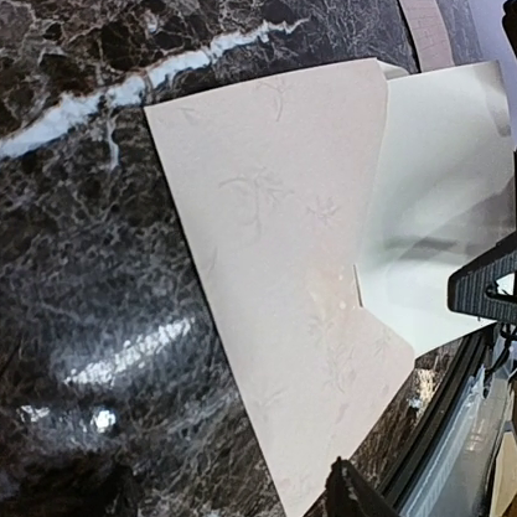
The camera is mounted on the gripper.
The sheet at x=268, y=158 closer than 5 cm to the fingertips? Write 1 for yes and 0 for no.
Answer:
0
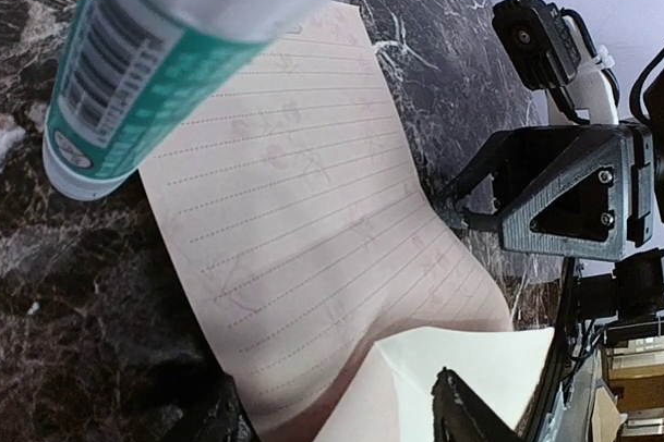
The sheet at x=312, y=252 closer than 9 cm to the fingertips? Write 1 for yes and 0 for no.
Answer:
1
